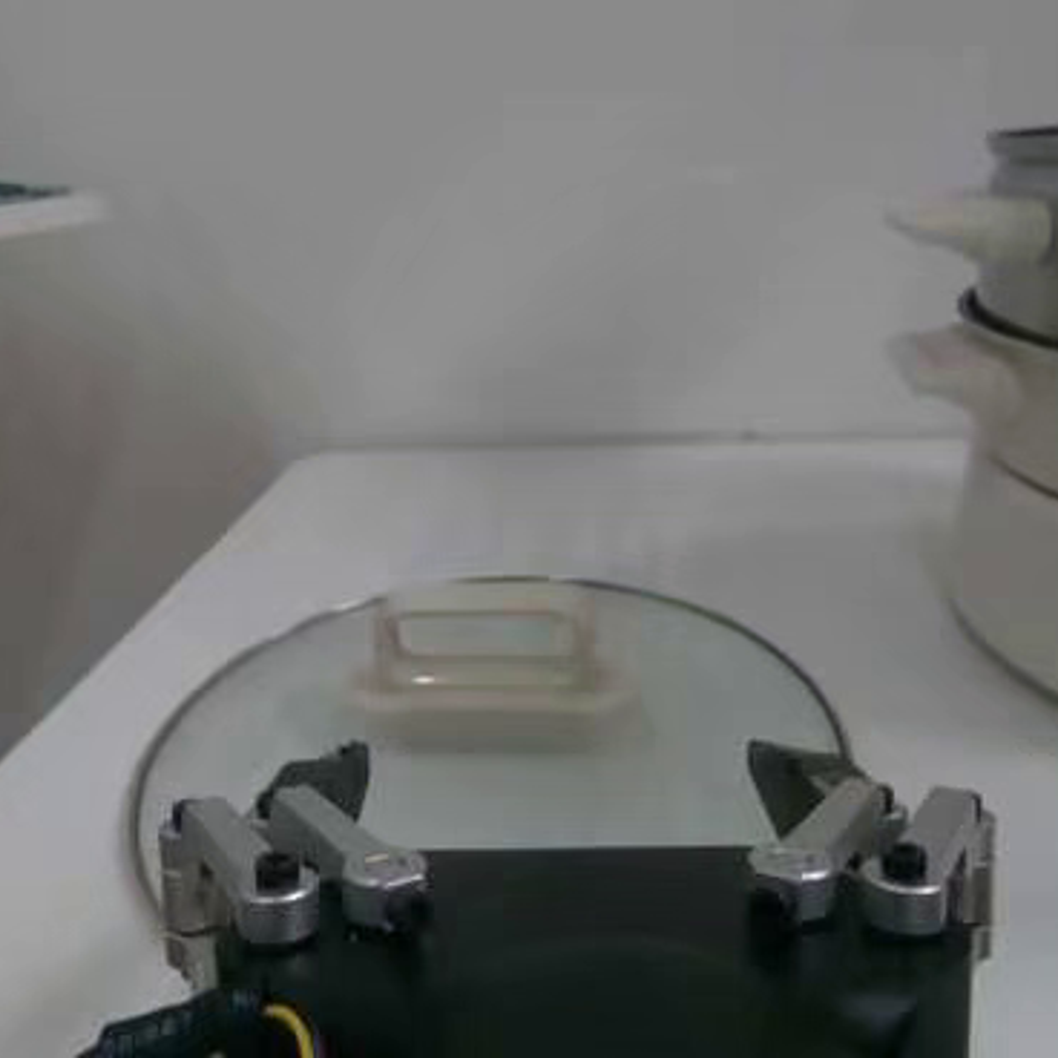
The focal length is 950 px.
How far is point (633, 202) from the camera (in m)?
0.679
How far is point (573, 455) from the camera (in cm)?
72.5
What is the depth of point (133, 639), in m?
0.495
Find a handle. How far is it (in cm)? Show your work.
Position in the image: (984, 225)
Edges: (895, 228), (1050, 228)
Size in pixels = 1050 - 895 = 155 px
Physical size ≈ 5.8 cm
Depth = focal length · physical size / size in pixels = 950 · 5.8 / 155 = 35.5 cm
